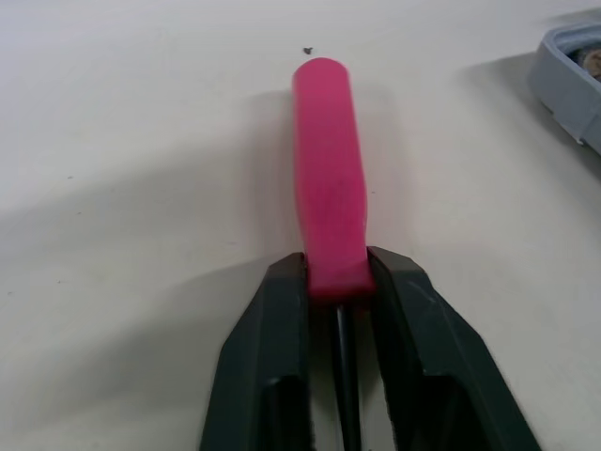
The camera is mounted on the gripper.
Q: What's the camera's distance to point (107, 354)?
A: 3.5 in
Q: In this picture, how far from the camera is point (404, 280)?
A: 2.9 in
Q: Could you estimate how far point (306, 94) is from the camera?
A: 4.5 in
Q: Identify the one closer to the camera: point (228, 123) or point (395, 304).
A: Point (395, 304)
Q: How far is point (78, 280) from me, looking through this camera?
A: 3.9 in
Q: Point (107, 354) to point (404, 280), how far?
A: 2.9 in
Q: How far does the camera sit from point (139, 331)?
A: 3.6 in
